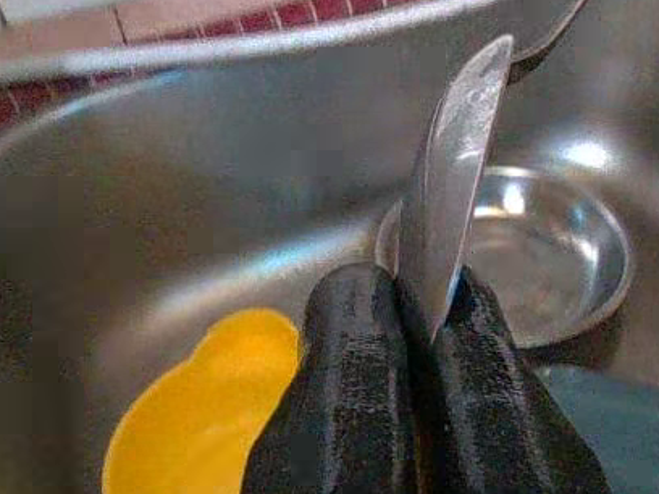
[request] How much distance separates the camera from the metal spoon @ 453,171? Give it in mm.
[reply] approx. 83 mm
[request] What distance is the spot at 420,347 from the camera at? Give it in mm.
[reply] approx. 78 mm
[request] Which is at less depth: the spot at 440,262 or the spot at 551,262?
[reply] the spot at 440,262
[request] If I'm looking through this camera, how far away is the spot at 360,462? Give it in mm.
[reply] approx. 60 mm
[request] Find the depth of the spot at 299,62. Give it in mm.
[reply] approx. 323 mm
